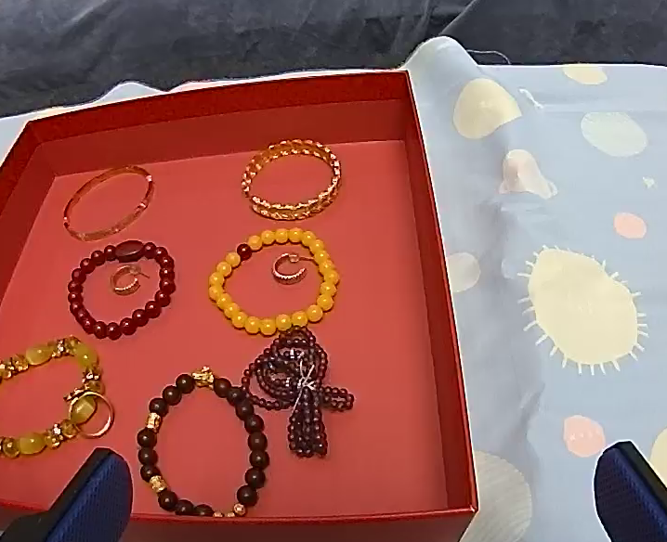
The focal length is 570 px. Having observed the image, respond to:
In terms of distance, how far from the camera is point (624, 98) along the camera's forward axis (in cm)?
36.7

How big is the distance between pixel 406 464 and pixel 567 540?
0.07 meters

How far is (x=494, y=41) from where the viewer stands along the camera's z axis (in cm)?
78.7

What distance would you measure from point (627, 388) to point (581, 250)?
79mm

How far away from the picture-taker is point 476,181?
0.31m

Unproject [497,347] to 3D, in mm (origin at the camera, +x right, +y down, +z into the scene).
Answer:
(71, 33, 242)

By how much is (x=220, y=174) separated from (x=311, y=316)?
0.412 ft

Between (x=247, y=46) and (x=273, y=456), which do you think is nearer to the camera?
(x=273, y=456)

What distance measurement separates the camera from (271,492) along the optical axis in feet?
0.70

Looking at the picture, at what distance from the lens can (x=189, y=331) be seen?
0.879 ft

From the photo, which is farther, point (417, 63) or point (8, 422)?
point (417, 63)

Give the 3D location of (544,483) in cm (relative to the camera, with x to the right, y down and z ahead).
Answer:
(8.1, 8.2, 20.0)

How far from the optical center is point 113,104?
321mm

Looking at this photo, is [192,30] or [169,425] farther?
[192,30]

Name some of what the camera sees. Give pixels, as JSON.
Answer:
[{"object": "brown bead bracelet", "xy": [204, 446]}, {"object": "red tray", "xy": [425, 226]}]

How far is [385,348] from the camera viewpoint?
0.25 meters

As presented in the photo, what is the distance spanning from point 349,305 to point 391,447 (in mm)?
73

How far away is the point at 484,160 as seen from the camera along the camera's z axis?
314 millimetres
